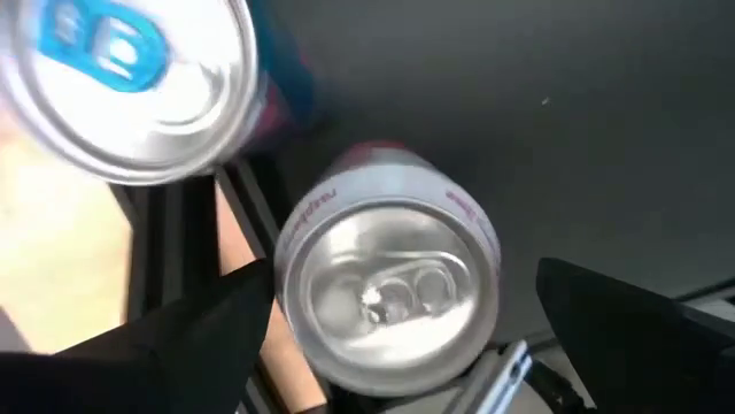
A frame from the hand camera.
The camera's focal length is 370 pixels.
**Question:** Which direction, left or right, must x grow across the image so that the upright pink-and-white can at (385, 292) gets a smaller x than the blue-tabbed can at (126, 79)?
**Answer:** Left

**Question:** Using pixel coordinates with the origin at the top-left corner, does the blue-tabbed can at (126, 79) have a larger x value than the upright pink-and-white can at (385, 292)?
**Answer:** No

